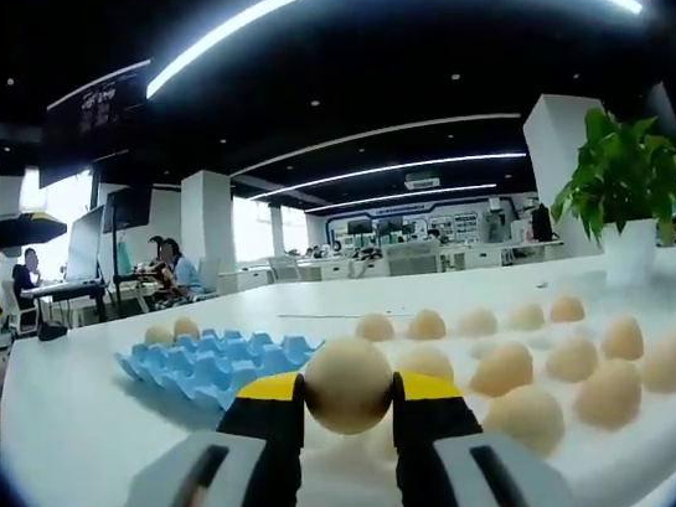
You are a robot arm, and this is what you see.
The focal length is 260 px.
The surface at column 381, row 294 is at a depth of 0.67m.
The surface at column 177, row 237 has a depth from the camera of 4.41m.
Between the surface at column 395, row 466 and the surface at column 159, row 203, the more distant from the lens is the surface at column 159, row 203.
The surface at column 331, row 270 and the surface at column 480, row 119 are 3.16m apart.
